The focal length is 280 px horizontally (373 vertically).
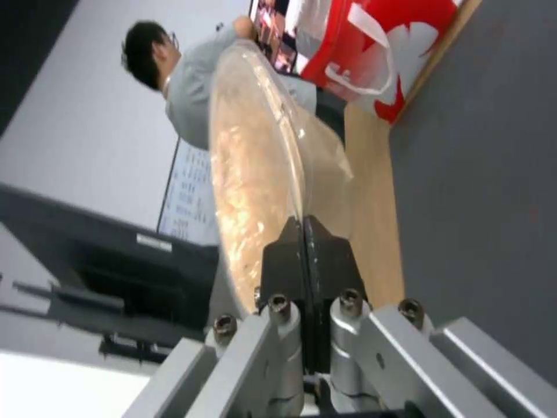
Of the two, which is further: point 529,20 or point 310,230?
point 529,20

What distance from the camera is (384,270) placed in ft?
2.278

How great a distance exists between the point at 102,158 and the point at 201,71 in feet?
7.152

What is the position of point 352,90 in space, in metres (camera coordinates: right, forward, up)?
(0.172, 0.666, 0.214)

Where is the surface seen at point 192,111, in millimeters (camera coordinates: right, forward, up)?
(-361, 1165, 312)

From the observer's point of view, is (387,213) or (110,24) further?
(110,24)

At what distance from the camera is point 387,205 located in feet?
2.386

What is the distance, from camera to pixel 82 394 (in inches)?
22.30

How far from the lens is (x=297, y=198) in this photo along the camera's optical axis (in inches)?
5.85

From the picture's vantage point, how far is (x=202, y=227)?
269.9 centimetres

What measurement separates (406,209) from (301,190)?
22.53 inches

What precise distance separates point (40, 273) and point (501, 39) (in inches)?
120.13

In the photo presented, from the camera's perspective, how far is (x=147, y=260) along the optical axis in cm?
65.6

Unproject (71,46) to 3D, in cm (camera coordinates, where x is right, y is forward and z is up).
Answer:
(-223.7, 298.6, 132.7)

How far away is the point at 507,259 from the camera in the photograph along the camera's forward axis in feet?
1.335

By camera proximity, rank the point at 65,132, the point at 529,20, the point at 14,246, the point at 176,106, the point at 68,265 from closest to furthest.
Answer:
the point at 529,20 < the point at 68,265 < the point at 176,106 < the point at 14,246 < the point at 65,132

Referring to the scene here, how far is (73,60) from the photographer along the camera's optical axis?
295.3 centimetres

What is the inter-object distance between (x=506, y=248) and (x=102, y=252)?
0.786m

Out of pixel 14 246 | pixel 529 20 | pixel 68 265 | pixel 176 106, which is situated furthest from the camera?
pixel 14 246

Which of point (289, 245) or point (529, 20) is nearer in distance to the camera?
point (289, 245)

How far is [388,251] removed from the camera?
2.266 feet

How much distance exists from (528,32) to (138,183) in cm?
295.4

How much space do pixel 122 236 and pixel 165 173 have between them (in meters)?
2.413
